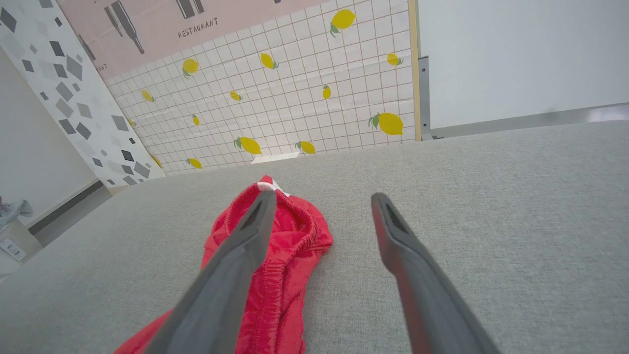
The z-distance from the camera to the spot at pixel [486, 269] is 0.183 m.
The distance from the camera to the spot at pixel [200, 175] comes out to 0.503 m.
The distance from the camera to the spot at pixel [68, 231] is 0.459 m.
